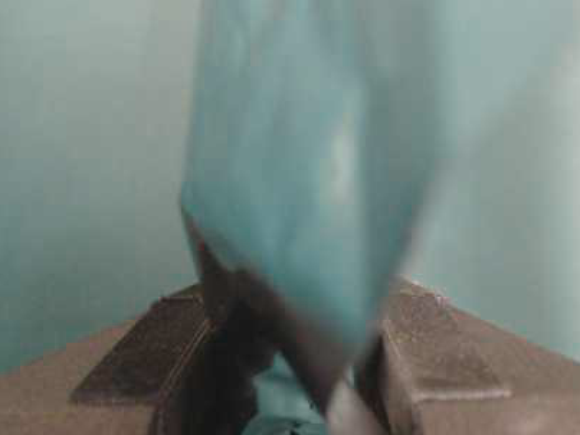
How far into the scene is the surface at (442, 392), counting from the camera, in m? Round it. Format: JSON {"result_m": 0.09}
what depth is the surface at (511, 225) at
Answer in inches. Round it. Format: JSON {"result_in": 8}
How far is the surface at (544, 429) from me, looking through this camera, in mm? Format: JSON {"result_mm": 86}
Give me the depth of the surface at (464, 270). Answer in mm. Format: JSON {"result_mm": 189}
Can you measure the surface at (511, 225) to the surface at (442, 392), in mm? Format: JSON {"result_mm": 106}
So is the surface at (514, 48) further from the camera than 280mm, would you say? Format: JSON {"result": false}
